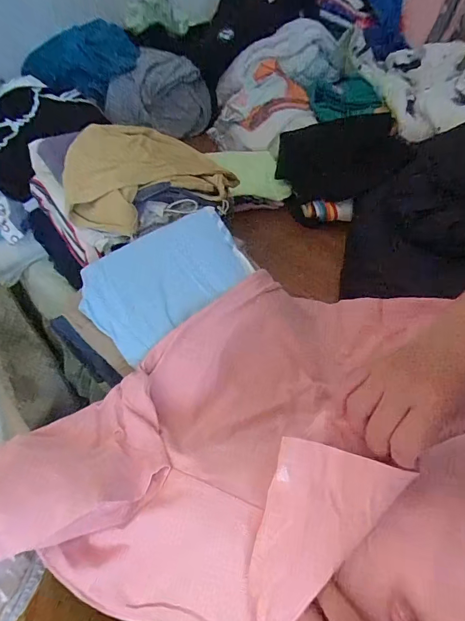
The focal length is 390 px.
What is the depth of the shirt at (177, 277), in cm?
51.6
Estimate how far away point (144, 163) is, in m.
0.587
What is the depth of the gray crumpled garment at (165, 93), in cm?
106.2
